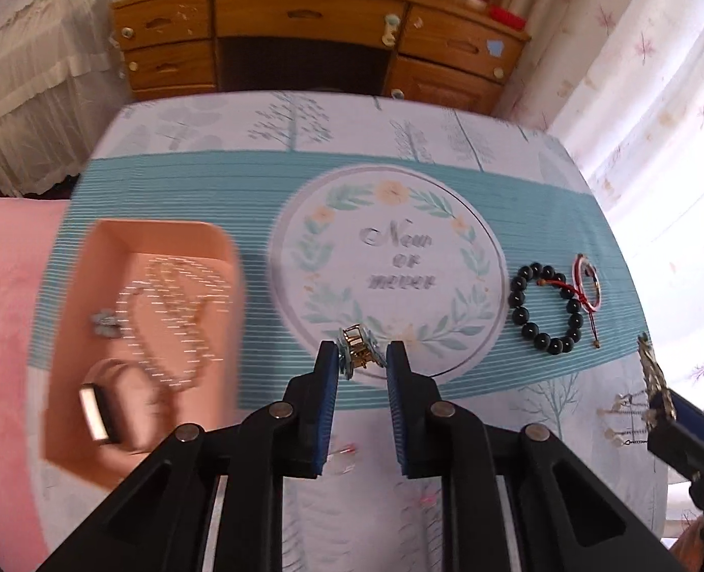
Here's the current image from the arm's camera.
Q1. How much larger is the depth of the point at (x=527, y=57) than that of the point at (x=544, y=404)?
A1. By about 39.1 centimetres.

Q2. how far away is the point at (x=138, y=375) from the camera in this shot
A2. Roughly 17.7 centimetres.

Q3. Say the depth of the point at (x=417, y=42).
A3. Roughly 63.0 centimetres from the viewpoint.

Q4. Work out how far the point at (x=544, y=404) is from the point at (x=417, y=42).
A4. Close to 85.2 centimetres.

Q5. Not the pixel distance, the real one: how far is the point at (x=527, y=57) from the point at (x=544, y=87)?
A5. 15.0 centimetres or so.

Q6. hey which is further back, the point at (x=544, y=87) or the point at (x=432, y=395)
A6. The point at (x=544, y=87) is further away.

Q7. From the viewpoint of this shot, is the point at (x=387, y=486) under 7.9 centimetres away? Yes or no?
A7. no

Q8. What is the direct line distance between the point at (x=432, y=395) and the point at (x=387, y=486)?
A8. 13.8 centimetres

